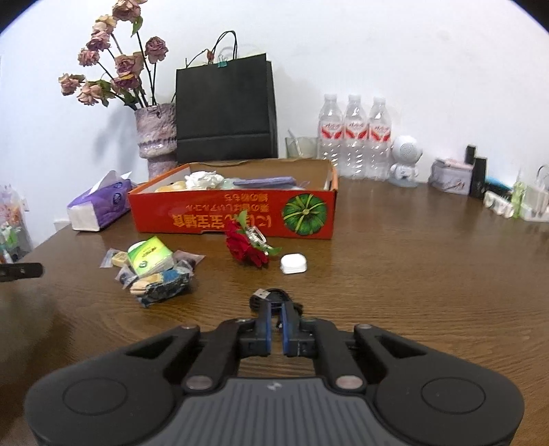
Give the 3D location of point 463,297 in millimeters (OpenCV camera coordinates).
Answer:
(208, 57, 222)

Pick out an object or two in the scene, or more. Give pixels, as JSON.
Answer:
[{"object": "coiled black cable", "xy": [271, 297]}, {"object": "red cardboard box", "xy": [233, 213]}]

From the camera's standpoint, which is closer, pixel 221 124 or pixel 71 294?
pixel 71 294

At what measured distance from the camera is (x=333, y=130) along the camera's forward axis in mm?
583

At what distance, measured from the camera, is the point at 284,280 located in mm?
273

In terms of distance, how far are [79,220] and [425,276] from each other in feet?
2.02

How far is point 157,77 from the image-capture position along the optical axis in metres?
0.62

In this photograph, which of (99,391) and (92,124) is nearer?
(99,391)

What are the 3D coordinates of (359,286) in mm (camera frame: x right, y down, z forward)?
(88, 42, 257)

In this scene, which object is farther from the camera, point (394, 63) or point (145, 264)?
point (394, 63)

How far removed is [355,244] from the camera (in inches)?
13.14

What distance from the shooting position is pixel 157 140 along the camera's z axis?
1.987 ft

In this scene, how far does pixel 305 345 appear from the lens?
90mm

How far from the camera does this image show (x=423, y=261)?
0.29 meters

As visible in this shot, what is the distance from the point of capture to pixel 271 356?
0.19 metres

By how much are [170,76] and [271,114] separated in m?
0.38

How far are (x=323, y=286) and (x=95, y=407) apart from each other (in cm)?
24.1

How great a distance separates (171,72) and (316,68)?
0.44 m
